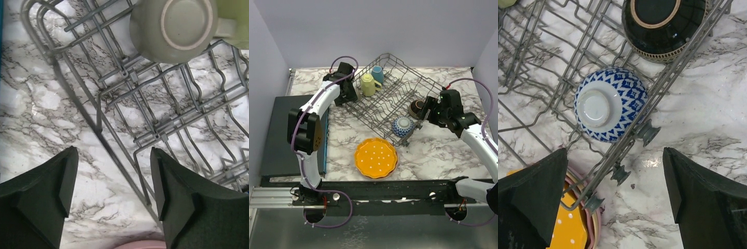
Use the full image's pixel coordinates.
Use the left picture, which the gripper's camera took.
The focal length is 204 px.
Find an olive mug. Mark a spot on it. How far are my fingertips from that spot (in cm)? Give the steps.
Where the fingertips would meet: at (113, 152), depth: about 14.9 cm
Olive mug: at (176, 26), depth: about 14.0 cm
Ahead = object depth - fingertip depth = 14.0 - 14.9 = -0.9 cm
Right of the fingertips: about 4.4 cm
Down from the fingertips: about -8.9 cm
Total distance = sqrt(ahead^2 + right^2 + down^2) = sqrt((-0.9)^2 + 4.4^2 + (-8.9)^2) = 10.0 cm
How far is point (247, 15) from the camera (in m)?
0.156
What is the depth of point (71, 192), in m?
0.135
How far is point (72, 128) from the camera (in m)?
0.239
